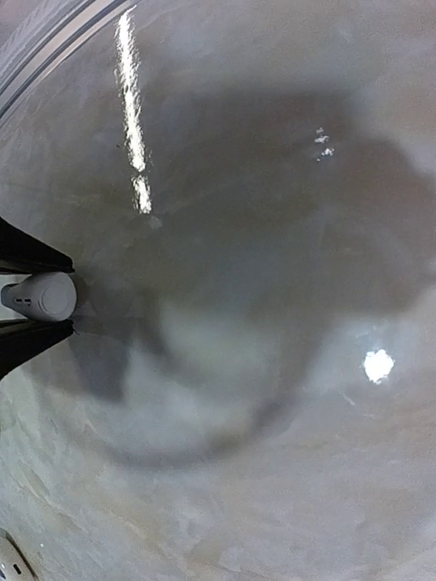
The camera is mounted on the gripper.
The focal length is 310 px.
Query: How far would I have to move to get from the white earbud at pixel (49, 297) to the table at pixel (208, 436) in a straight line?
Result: 2.3 inches
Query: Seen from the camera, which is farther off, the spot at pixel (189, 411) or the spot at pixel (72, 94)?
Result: the spot at pixel (72, 94)
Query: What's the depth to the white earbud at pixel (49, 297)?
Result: 3.2 inches
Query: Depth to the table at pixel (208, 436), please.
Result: 2.9 inches
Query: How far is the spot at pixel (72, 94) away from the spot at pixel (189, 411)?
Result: 5.2 inches
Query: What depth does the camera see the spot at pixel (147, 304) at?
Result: 3.2 inches
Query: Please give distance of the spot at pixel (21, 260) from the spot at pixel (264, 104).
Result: 2.8 inches
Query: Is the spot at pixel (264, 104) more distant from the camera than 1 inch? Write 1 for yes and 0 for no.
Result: 1
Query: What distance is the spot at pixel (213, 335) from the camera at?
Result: 2.9 inches
